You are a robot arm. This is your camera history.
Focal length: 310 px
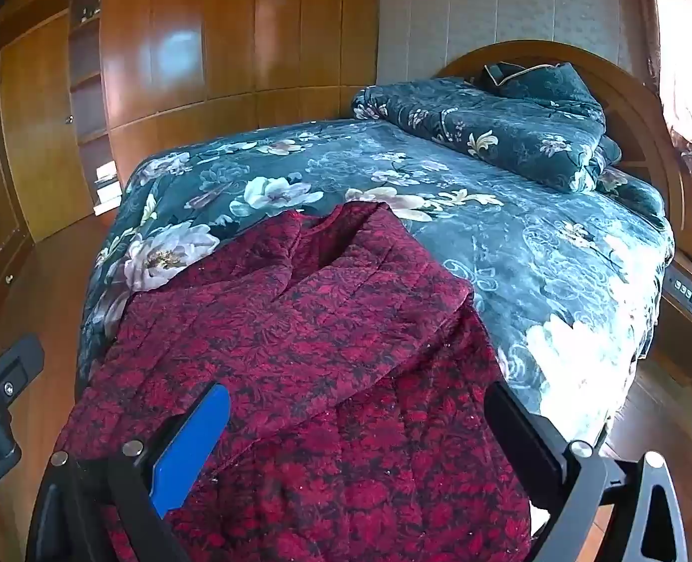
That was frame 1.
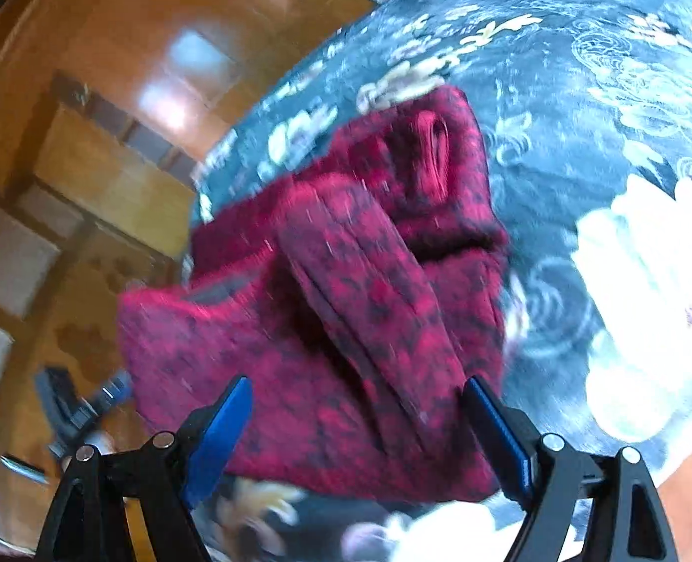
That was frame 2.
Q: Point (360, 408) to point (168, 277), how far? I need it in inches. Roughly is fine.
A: 121 inches
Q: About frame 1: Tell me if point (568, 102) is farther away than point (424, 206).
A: yes
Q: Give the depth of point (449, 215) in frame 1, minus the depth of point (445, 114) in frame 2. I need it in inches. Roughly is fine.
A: 13 inches
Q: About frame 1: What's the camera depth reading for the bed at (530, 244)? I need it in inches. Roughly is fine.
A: 18 inches
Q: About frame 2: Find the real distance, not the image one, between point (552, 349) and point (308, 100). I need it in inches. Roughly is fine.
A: 26 inches
